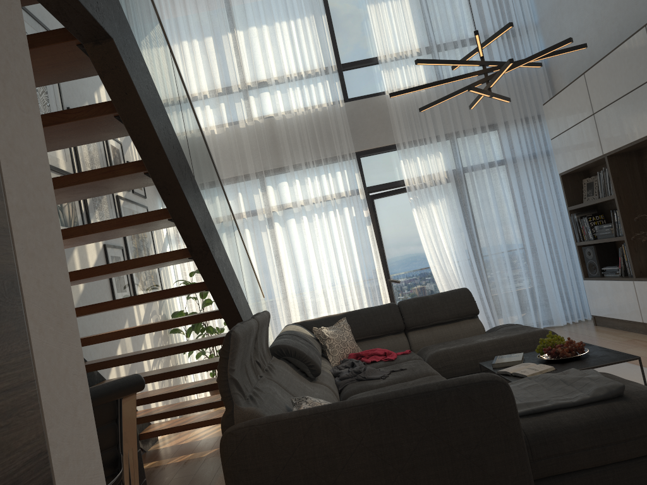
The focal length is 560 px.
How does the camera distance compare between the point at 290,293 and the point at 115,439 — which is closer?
the point at 115,439

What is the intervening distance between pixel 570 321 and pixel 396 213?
235 centimetres

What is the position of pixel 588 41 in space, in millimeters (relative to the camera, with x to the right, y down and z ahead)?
(2678, -2027, 5661)

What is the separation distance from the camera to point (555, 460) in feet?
6.74

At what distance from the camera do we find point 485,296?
6.38 metres

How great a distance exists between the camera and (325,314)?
6.51 meters

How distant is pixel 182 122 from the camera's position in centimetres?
292

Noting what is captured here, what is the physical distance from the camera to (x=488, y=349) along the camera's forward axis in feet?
13.2

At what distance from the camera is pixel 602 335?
550cm

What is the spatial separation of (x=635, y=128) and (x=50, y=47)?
14.5ft

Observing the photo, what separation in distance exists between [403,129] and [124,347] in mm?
3852

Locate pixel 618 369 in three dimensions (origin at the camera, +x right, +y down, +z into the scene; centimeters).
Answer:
(216, 93, 410)

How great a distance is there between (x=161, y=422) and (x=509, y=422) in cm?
360

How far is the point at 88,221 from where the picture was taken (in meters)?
4.35

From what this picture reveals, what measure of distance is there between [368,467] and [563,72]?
5711mm

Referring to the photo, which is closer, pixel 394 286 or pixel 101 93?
pixel 101 93

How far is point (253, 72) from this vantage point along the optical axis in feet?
21.7

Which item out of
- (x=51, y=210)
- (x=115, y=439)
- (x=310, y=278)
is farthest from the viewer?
(x=310, y=278)

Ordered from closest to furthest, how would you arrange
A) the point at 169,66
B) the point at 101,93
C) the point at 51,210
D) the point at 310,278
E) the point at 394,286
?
1. the point at 51,210
2. the point at 169,66
3. the point at 101,93
4. the point at 310,278
5. the point at 394,286

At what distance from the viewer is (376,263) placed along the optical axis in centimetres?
642

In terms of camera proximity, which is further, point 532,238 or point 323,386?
point 532,238

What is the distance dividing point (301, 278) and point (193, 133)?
3.55 metres

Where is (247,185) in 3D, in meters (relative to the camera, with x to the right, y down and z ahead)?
(-0.90, -0.67, 6.60)
